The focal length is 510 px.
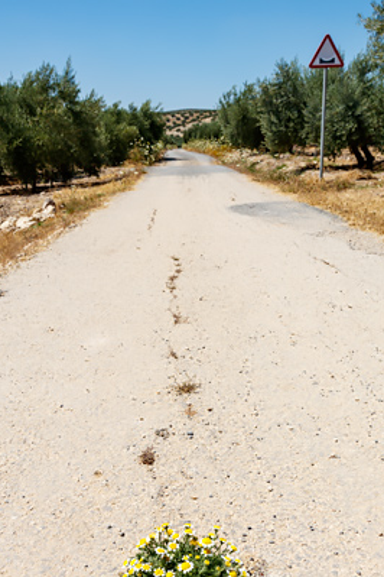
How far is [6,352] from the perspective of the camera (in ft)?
16.4

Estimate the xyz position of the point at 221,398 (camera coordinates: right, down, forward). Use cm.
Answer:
(23, 86, 394)

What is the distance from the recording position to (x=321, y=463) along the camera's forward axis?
310 cm

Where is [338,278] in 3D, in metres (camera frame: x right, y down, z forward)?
(1.92, -0.12, 6.78)

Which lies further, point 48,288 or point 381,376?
point 48,288

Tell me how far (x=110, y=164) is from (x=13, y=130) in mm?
11760

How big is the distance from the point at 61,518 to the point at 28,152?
986 inches

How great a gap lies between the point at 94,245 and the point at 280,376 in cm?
638

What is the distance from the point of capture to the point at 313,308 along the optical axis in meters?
5.77

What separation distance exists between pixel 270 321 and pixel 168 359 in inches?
52.8

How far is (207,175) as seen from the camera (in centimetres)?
2478

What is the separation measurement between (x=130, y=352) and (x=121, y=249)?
4736 millimetres

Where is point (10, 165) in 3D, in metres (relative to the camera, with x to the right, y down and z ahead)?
(-8.75, -5.85, 25.53)

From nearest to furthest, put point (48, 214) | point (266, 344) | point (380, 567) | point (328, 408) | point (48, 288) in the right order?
point (380, 567)
point (328, 408)
point (266, 344)
point (48, 288)
point (48, 214)

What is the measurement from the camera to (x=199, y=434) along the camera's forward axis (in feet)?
11.4

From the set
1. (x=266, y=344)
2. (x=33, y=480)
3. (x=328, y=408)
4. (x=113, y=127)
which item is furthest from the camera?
(x=113, y=127)

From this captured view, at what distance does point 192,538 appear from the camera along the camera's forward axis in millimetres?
2441

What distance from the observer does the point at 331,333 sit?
507 cm

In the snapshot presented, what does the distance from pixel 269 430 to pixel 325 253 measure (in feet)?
16.6

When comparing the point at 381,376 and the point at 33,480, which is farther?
the point at 381,376

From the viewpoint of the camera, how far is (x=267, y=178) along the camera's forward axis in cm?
2006

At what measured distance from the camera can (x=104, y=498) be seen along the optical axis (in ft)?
9.44

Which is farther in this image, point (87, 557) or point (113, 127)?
point (113, 127)
